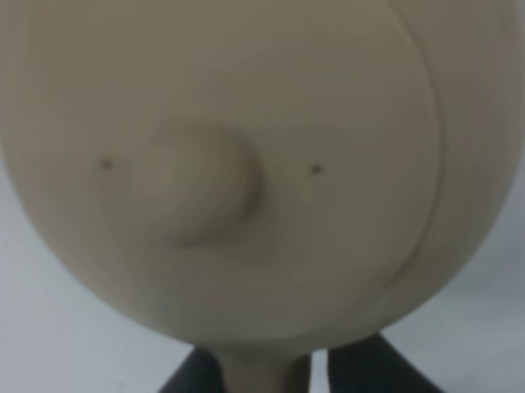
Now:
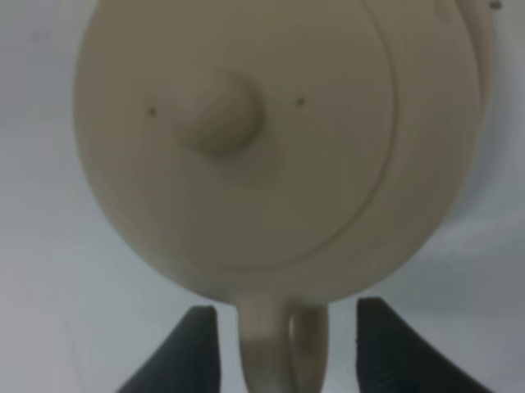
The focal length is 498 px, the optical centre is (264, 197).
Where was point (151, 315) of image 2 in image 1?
[93, 295]
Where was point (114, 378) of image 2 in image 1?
[54, 354]
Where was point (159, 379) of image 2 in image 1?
on the gripper
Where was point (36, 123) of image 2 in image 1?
out of view
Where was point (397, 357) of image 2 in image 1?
on the gripper
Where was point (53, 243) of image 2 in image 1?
out of view
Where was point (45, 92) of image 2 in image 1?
out of view
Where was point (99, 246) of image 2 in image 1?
[26, 223]
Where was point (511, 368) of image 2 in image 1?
[467, 347]
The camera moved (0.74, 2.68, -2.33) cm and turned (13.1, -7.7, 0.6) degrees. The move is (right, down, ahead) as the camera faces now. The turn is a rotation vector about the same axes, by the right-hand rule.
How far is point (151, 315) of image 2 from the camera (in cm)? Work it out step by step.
Match in image 1: (93, 295)
Lens distortion: small
Corrected for the turn = (93, 295) rotated by (-13.1, 7.7, -0.6) degrees = (157, 417)
Shift in y = 417 - 315 = 102 px
Pixels from centre = 417 - 197 = 220 px
Depth = (focal length * move down - pixels from centre * move ahead) / shift = (498 * 2.68 - 220 * (-2.33)) / 102 = (1334.64 - (-512.6)) / 102 = 1847.24 / 102 = 18.1 cm
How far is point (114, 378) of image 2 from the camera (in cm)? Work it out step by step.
Match in image 1: (54, 354)
Lens distortion: small
Corrected for the turn = (54, 354) rotated by (-13.1, 7.7, -0.6) degrees = (114, 482)
Shift in y = 482 - 378 = 104 px
Pixels from centre = 482 - 197 = 285 px
Depth = (focal length * move down - pixels from centre * move ahead) / shift = (498 * 2.68 - 285 * (-2.33)) / 104 = (1334.64 - (-664.05)) / 104 = 1998.69 / 104 = 19.2 cm
